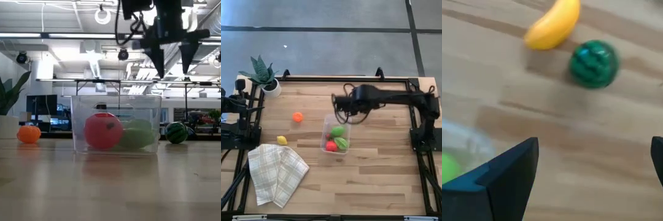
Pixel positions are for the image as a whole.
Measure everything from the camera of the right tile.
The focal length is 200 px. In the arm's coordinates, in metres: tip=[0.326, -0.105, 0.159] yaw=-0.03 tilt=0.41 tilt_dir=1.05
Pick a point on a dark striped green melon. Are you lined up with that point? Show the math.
Dark striped green melon: at (592, 63)
Where the gripper would land: (560, 125)
Error right in the picture ≈ 0.035 m
Error up in the picture ≈ 0.078 m
Picture right, in the arm's axes = (cos(yaw), sin(yaw)) = (cos(-0.03), sin(-0.03)) = (1.000, -0.030)
Picture up, in the arm's axes = (-sin(yaw), cos(yaw)) = (0.030, 1.000)
Move = error right * picture right + error up * picture up = 0.035 * (1.000, -0.030) + 0.078 * (0.030, 1.000) = (0.037, 0.077) m
New position = tip + move = (0.326, -0.105) + (0.037, 0.077) = (0.363, -0.028) m
Length of the move = sqrt(0.037^2 + 0.077^2) = 0.085 m
Lined up (within 0.02 m)? 0.085 >= 0.02, so no
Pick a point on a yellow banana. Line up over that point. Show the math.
Yellow banana: at (553, 24)
Where the gripper would land: (560, 125)
Error right in the picture ≈ -0.013 m
Error up in the picture ≈ 0.126 m
Picture right, in the arm's axes = (cos(yaw), sin(yaw)) = (cos(-0.03), sin(-0.03)) = (1.000, -0.030)
Picture up, in the arm's axes = (-sin(yaw), cos(yaw)) = (0.030, 1.000)
Move = error right * picture right + error up * picture up = -0.013 * (1.000, -0.030) + 0.126 * (0.030, 1.000) = (-0.009, 0.126) m
New position = tip + move = (0.326, -0.105) + (-0.009, 0.126) = (0.317, 0.021) m
Length of the move = sqrt((-0.009)^2 + 0.126^2) = 0.126 m
Already lined up (within 0.02 m)? 0.126 >= 0.02, so no
